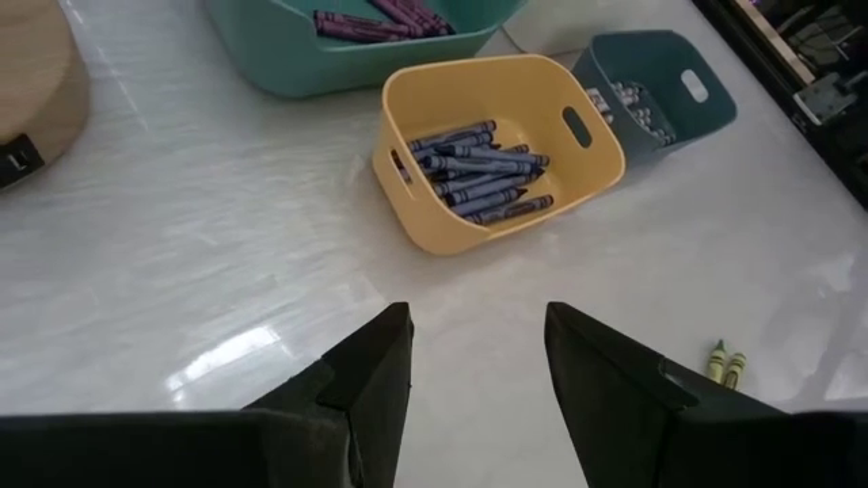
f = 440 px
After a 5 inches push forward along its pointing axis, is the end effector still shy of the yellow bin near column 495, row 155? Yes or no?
yes
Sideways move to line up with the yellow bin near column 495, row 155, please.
3 centimetres to the right
